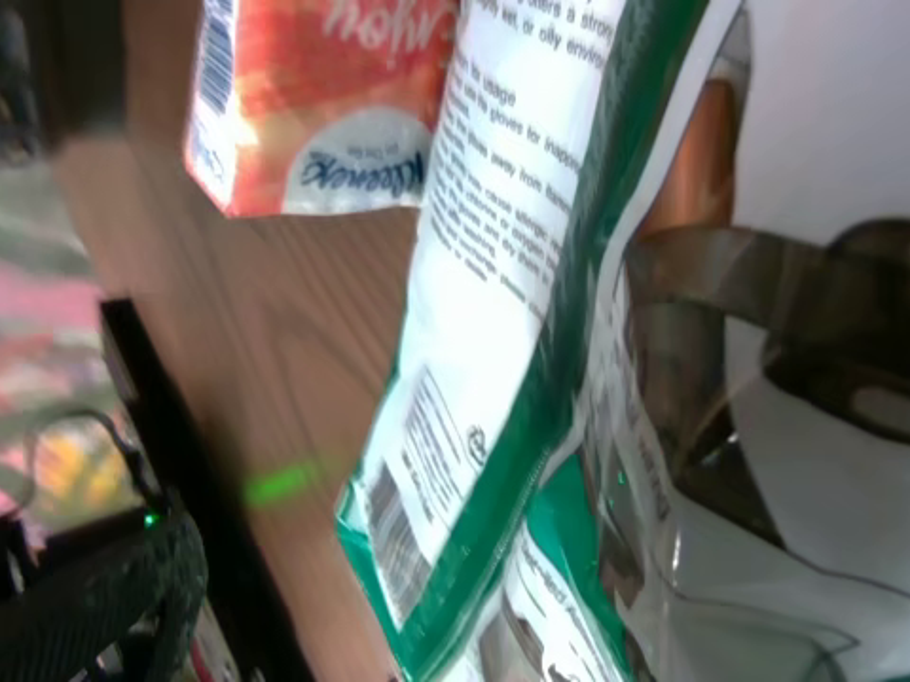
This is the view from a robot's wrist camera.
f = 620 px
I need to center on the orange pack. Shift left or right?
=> left
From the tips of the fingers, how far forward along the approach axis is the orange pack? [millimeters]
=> 57 millimeters
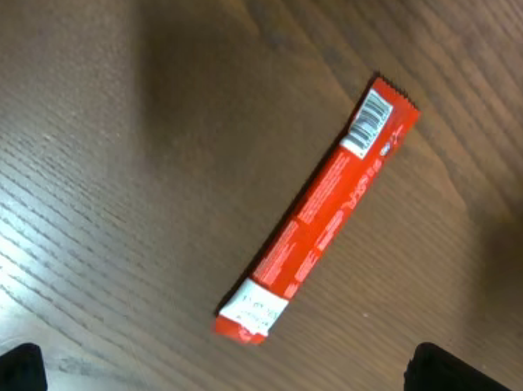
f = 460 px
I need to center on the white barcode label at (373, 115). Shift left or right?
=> right
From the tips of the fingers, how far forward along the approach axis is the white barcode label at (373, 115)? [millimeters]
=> 157 millimeters
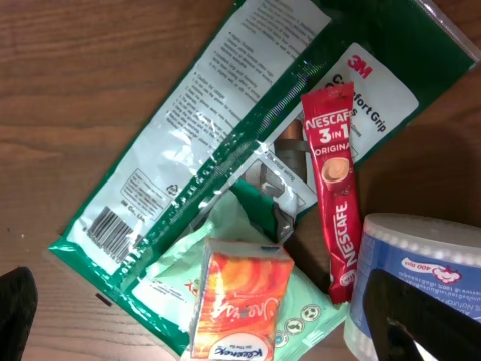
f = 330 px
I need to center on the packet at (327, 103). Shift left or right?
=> right
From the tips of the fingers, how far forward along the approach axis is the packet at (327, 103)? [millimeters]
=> 122 millimeters
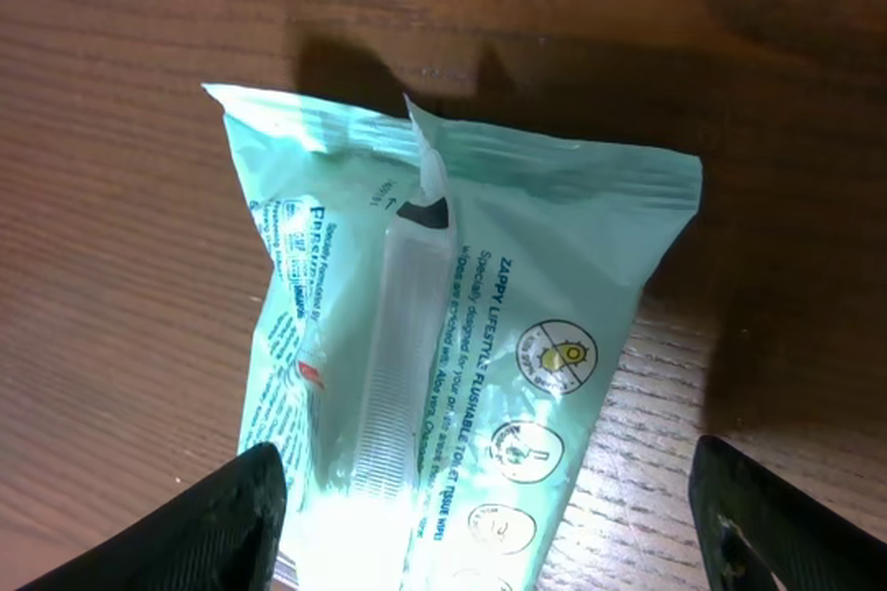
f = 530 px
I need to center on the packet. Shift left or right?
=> right
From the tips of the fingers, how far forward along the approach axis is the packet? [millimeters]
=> 11 millimeters
